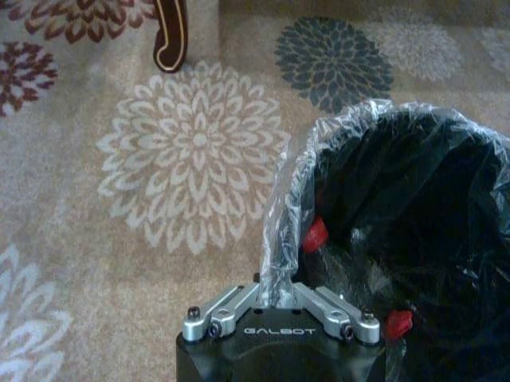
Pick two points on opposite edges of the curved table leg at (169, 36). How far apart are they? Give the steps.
Physical size ~ 8.2 cm
Edge pixels: (156, 36), (187, 36)
Size in the image = 187 - 156 = 31 px
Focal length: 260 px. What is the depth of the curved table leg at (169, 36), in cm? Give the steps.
Depth = focal length * physical size / size in the image = 260 * 8.2 / 31 = 68.8 cm
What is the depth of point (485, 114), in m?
0.769
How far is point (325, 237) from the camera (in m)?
0.270
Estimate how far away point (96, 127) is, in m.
0.601
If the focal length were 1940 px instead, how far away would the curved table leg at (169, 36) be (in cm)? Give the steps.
Depth = focal length * physical size / size in the image = 1940 * 8.2 / 31 = 513.2 cm
